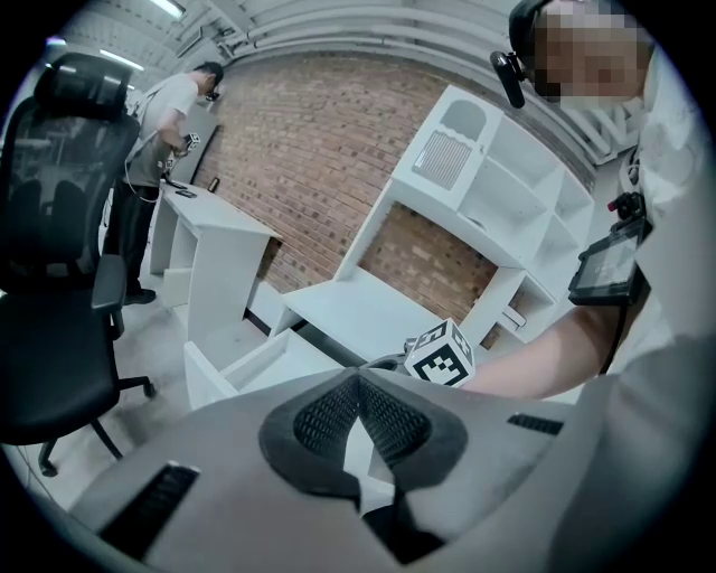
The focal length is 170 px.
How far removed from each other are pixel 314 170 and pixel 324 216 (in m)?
0.346

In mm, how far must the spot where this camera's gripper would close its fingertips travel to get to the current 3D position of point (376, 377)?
15

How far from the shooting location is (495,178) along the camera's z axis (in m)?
0.598

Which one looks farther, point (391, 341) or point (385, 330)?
point (385, 330)

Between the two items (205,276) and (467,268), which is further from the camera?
(467,268)

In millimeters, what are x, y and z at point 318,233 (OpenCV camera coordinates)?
(-244, -335, 1061)

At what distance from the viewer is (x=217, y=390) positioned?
6.52 inches

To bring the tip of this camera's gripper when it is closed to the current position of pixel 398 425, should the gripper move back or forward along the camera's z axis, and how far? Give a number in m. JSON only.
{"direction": "back", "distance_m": 0.042}

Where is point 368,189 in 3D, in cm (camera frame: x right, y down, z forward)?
(7.9, -58.2, 95.2)

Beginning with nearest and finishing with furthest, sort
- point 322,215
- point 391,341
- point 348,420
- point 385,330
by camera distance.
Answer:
point 348,420 < point 391,341 < point 385,330 < point 322,215

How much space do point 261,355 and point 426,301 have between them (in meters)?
0.894

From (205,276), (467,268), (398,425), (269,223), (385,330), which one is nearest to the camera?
(398,425)

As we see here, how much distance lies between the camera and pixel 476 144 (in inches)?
19.97

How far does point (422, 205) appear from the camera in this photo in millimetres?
727

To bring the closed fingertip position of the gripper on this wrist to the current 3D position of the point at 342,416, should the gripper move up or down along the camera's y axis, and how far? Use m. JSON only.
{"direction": "down", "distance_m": 0.025}

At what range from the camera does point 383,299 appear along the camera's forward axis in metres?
0.922

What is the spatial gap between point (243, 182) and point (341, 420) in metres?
1.699

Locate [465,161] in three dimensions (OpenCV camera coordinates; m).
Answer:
(0.459, -0.513, 0.537)

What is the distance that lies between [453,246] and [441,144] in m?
0.544

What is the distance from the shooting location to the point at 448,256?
0.904 m

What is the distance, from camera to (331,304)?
1.717 feet

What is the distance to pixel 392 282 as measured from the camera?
0.999m

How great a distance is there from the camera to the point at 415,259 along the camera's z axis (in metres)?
0.949

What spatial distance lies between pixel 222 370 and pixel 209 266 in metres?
0.698

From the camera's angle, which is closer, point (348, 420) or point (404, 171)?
point (348, 420)

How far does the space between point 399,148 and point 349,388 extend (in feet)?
4.046

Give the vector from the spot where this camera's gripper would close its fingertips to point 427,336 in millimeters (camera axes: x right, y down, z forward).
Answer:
(97, 22, 118)
